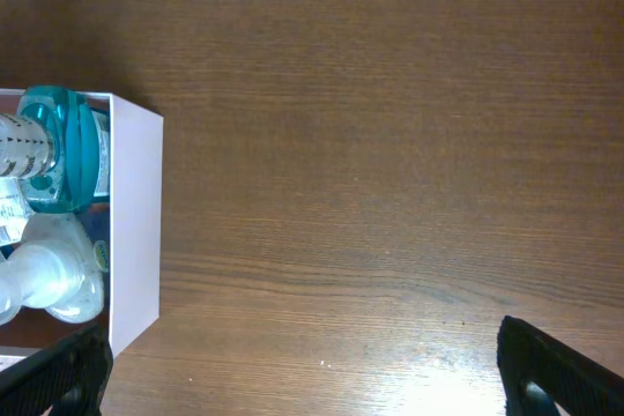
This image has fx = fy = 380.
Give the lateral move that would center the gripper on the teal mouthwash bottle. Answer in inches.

5.3 left

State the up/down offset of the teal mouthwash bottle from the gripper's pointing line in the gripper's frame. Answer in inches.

0.7 up

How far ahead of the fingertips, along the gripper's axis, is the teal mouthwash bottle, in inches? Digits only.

4.8

